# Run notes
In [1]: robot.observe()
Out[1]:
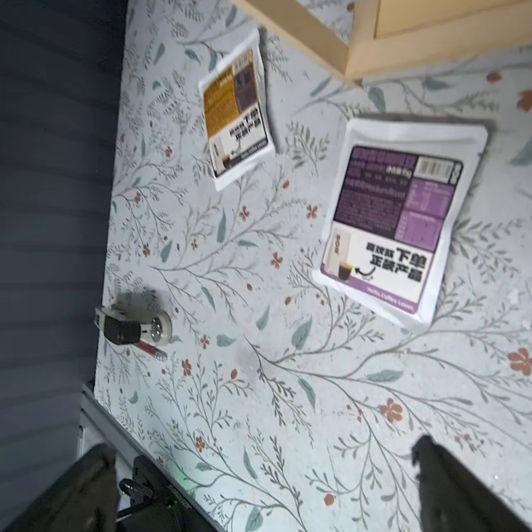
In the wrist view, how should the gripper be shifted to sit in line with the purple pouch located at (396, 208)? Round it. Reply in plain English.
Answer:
The offset is 0.08m to the right and 0.01m up.
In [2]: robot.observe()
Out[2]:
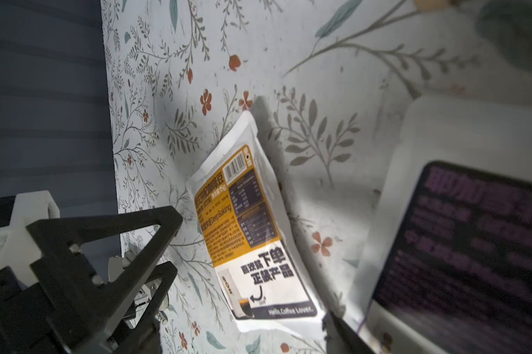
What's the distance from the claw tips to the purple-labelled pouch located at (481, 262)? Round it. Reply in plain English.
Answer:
Around 0.08m, I'd say.
